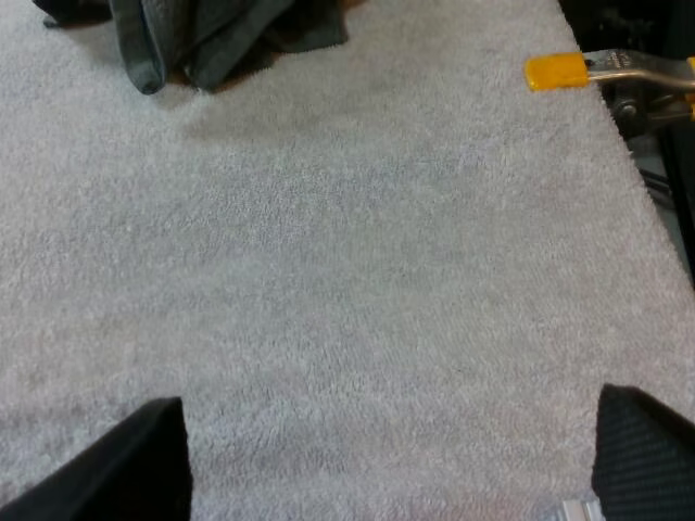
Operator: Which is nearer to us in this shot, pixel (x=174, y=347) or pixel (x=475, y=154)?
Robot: pixel (x=174, y=347)
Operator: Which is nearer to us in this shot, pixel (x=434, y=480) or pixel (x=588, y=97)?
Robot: pixel (x=434, y=480)
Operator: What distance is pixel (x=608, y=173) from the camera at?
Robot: 32.2 cm
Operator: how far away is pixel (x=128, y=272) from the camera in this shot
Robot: 31.6 cm
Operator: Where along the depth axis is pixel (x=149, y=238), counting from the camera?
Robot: 32.7 cm
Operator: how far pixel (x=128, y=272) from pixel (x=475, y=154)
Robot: 18.0 cm
